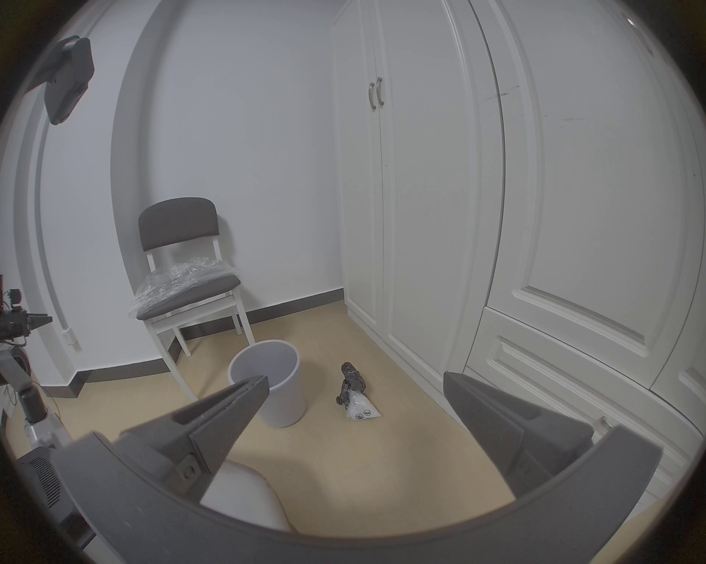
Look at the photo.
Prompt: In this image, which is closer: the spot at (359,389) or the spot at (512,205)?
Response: That's the spot at (512,205).

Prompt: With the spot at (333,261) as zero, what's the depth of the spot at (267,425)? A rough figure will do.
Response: -751 millimeters.

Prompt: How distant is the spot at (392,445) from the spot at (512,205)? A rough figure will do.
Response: ~697 millimeters

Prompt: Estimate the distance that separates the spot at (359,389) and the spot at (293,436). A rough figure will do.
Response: 278 millimeters

